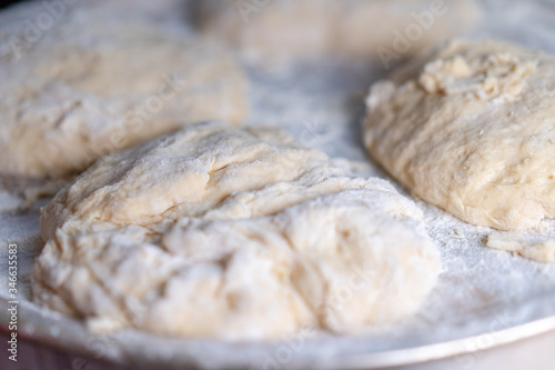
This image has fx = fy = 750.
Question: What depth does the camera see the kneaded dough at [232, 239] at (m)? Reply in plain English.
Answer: The kneaded dough at [232, 239] has a depth from the camera of 0.227 m.

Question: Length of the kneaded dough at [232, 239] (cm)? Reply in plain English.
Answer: The true length of the kneaded dough at [232, 239], not its pixel size, is 12.0 cm.

